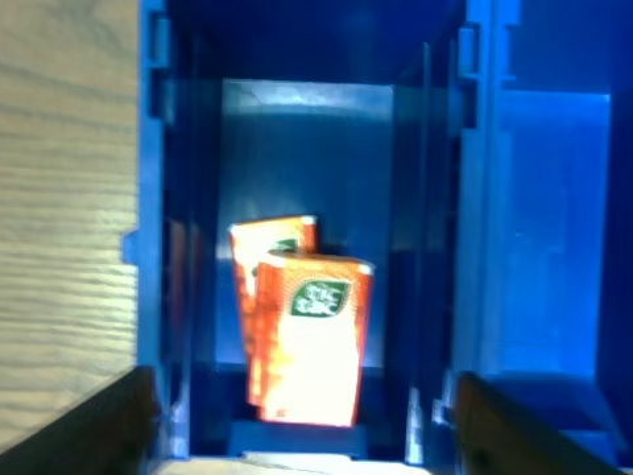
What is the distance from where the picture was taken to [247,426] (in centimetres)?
17.3

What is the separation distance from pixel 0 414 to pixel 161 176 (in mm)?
170

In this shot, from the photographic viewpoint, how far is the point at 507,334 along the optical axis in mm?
209

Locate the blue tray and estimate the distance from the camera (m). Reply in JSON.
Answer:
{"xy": [542, 238], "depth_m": 0.209}

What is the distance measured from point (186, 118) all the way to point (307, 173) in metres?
0.076

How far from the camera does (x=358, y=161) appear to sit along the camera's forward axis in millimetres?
202

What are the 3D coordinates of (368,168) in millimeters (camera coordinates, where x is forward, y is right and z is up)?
(202, 24, 32)

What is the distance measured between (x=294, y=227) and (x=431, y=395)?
78 mm

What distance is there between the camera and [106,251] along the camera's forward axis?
0.649 feet

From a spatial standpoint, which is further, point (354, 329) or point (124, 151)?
point (124, 151)

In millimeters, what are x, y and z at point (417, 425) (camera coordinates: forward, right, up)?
(160, 37, -70)

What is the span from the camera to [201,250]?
165 mm

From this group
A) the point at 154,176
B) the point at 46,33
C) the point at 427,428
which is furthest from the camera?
the point at 46,33

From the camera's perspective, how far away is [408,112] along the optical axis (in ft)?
0.589

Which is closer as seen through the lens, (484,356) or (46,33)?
(484,356)

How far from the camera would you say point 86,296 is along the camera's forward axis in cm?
19.8

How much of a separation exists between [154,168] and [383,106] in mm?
123

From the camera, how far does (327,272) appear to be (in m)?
0.157
